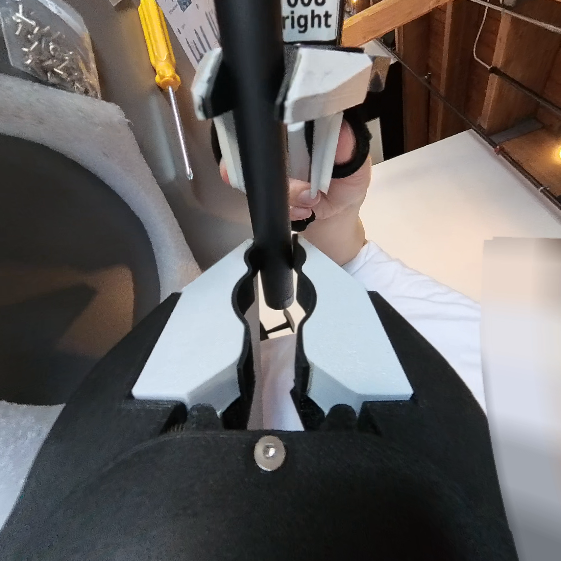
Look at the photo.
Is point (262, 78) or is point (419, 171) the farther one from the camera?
Looks like point (419, 171).
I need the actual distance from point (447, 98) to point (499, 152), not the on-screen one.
roughly 180 centimetres
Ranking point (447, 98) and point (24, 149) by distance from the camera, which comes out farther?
Probably point (447, 98).
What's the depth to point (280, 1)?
Point (280, 1) sits about 6 centimetres away.
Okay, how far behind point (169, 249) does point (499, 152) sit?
236 centimetres, approximately.
